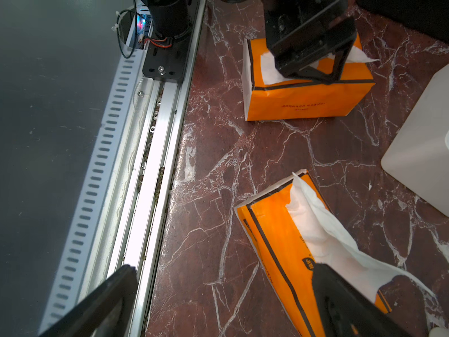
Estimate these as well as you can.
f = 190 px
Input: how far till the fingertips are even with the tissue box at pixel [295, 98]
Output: 20.5 centimeters
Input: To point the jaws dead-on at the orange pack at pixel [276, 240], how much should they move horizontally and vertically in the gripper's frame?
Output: Right 5.5 centimeters, then down 6.6 centimeters
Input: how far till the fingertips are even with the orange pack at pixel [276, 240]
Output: 8.2 centimeters
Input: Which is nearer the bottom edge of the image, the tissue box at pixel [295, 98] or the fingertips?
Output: The fingertips
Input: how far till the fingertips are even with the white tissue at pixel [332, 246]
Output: 6.9 centimeters
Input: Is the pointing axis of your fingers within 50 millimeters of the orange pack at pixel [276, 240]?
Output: No
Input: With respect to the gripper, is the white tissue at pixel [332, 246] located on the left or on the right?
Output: Right
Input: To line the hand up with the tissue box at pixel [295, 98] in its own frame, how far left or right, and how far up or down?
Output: Right 9.7 centimeters, then up 4.9 centimeters
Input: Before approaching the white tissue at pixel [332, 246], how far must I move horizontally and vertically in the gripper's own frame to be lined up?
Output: Right 10.6 centimeters, then down 5.9 centimeters
